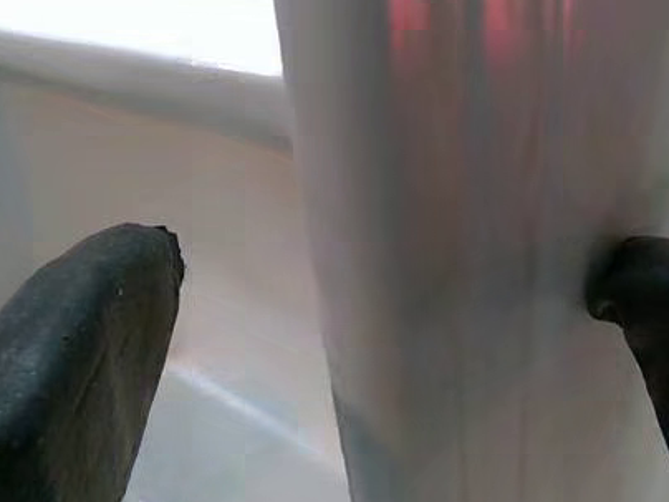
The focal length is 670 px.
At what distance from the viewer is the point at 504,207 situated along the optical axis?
83 millimetres

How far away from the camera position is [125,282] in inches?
3.11

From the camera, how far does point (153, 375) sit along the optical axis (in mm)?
95

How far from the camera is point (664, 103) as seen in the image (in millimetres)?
92

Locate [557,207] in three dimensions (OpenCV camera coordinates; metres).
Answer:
(0.030, -0.006, 0.088)

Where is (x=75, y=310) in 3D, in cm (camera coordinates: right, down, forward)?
(-2.6, 0.6, 6.9)

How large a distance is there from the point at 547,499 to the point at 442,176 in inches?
2.87

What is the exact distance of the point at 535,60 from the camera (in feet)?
0.250

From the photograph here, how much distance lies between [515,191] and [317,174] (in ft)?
0.083

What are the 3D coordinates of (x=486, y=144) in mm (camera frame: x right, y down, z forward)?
(18, -12, 78)

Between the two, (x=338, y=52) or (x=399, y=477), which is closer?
(x=338, y=52)

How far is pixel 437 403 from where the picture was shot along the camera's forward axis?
9.3 centimetres

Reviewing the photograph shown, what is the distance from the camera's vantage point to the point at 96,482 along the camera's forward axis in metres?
0.074

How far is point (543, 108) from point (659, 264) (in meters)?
0.028

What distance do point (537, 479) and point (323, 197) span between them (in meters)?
0.069

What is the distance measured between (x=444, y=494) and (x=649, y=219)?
0.052 metres

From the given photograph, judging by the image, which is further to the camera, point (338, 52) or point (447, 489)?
point (447, 489)

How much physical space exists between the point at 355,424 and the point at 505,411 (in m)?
0.024

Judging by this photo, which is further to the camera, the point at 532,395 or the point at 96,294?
the point at 532,395

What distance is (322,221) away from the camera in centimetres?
8.0

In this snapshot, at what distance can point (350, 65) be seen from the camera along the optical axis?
0.070 m
